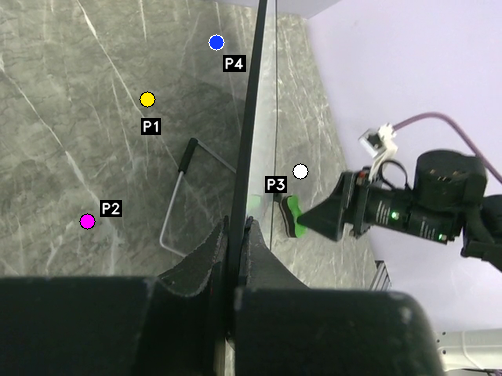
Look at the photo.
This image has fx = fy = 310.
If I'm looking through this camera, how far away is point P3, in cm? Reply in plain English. Somewhere near 61.1 cm.
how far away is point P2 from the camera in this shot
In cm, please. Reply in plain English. Point P2 sits about 29.0 cm away.
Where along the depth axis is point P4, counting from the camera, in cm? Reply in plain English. Approximately 47.4 cm.
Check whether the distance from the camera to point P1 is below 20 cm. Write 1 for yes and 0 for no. 0
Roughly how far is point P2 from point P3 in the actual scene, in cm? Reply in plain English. Roughly 41.4 cm in a straight line.
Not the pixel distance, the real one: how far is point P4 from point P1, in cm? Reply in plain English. The distance is about 17.8 cm.
